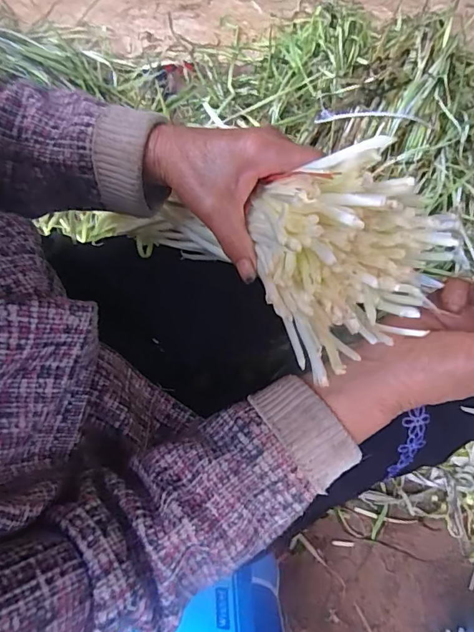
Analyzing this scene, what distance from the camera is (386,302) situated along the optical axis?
0.28 metres

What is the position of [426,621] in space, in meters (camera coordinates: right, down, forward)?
(0.249, 0.401, 0.602)

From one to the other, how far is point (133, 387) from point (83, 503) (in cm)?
15.1

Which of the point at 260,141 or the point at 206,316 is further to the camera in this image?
the point at 206,316

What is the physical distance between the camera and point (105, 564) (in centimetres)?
24.4

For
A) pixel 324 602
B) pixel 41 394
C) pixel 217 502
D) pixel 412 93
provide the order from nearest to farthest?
pixel 41 394 → pixel 217 502 → pixel 324 602 → pixel 412 93

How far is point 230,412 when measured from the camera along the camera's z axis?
314 millimetres

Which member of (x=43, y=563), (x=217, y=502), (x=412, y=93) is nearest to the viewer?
(x=43, y=563)

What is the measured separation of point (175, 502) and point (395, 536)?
19.40 inches

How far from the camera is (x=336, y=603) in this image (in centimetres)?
60.3

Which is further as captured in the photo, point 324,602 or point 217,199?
point 324,602

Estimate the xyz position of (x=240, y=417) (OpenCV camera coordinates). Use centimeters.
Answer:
(0.2, 6.7, 30.4)

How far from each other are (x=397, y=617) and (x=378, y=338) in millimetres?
517

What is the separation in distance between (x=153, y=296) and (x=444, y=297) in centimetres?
61.4

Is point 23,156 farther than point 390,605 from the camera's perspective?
No

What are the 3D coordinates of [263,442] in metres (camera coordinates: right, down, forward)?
(0.016, 0.078, 0.282)

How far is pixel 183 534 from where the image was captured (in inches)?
10.49

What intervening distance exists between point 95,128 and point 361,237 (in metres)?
0.20

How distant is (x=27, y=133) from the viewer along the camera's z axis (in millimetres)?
326

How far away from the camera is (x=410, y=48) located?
2.693ft

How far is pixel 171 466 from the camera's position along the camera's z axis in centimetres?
29.4

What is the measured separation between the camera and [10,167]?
341 mm

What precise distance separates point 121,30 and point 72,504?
3.809 feet
